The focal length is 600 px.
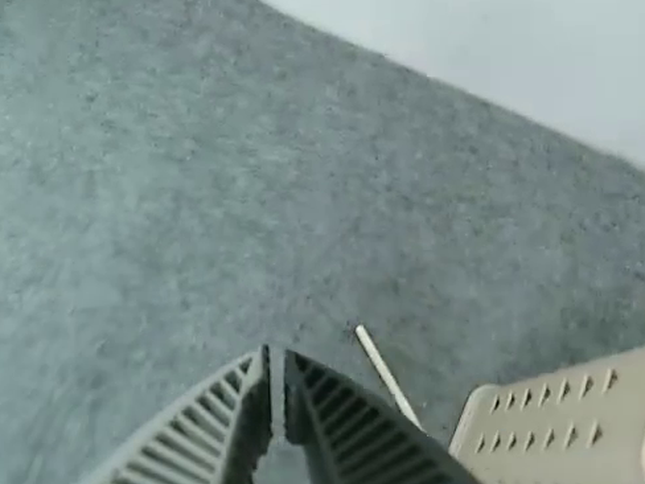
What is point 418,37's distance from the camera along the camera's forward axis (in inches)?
17.27

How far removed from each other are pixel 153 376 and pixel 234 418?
239 millimetres

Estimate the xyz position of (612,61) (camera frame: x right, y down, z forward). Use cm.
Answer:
(19.5, -12.1, 41.0)

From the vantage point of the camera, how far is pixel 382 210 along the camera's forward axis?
41.1cm

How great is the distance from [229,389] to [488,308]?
321 millimetres

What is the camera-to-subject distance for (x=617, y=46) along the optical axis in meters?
0.40

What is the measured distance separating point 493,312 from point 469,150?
12.6cm

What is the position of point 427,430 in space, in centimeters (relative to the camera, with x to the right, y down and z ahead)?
(6.4, 11.5, 36.0)

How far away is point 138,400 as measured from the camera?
31.8 cm

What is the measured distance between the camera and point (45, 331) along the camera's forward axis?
1.043 ft

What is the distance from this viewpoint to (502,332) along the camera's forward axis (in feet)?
1.32

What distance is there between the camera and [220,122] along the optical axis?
400 millimetres

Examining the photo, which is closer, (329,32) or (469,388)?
(469,388)

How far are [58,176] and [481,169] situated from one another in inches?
11.45

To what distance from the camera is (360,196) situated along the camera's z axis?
41.0 centimetres

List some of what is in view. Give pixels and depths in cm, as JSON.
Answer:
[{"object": "basket", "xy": [572, 452], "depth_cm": 25.7}]

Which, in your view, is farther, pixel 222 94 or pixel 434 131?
pixel 434 131

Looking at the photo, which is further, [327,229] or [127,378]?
[327,229]
